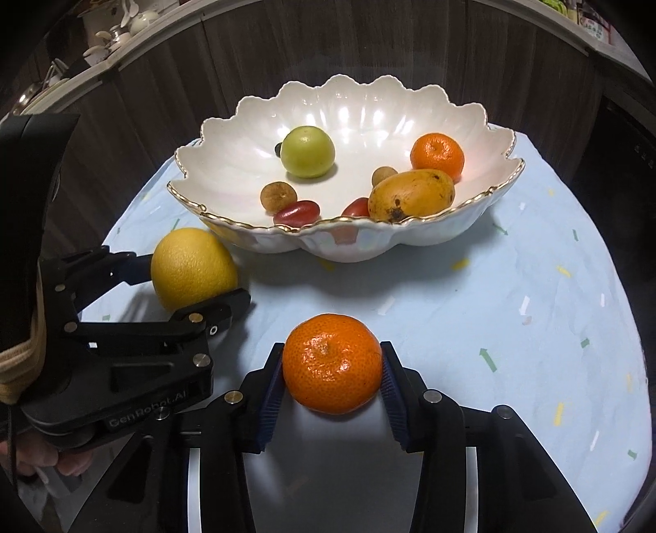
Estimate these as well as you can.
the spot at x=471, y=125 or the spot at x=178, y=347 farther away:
spot at x=471, y=125
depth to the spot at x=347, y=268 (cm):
17
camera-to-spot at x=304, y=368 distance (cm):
10
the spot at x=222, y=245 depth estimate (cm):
14
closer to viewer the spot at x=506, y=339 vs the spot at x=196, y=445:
spot at x=196, y=445
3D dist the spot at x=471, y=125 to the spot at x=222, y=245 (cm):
24
